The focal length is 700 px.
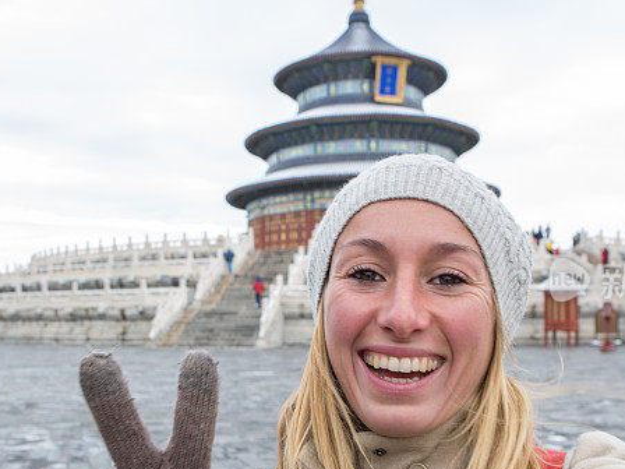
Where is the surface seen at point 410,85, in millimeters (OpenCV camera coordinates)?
(5301, -7988, 38548)

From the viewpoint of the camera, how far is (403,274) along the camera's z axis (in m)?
1.55

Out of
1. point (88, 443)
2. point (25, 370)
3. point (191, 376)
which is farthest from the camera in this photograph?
point (25, 370)

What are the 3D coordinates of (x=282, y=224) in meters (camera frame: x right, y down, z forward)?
(-1.50, -0.50, 34.99)

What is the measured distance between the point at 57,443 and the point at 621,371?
10.4 meters

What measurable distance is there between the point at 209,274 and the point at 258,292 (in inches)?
126

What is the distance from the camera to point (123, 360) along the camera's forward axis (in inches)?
661

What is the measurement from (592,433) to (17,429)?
777 cm

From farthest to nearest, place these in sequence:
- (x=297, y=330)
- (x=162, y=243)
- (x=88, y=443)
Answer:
(x=162, y=243) → (x=297, y=330) → (x=88, y=443)

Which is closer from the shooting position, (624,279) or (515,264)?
(515,264)

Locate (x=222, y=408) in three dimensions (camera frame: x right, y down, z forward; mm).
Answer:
(-1184, 2283, 9062)

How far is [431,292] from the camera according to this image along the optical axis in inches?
61.9

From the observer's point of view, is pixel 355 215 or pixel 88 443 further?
pixel 88 443

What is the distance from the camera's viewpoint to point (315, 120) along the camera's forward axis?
1367 inches

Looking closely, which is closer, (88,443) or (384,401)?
(384,401)

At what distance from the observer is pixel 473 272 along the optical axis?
62.9 inches

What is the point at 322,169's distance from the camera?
34.2 meters

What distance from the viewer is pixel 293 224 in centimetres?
3453

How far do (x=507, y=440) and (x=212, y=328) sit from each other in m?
20.5

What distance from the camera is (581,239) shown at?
107 feet

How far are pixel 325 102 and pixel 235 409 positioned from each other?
29.9 metres

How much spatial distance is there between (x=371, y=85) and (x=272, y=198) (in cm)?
785

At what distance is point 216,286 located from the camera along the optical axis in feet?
84.4
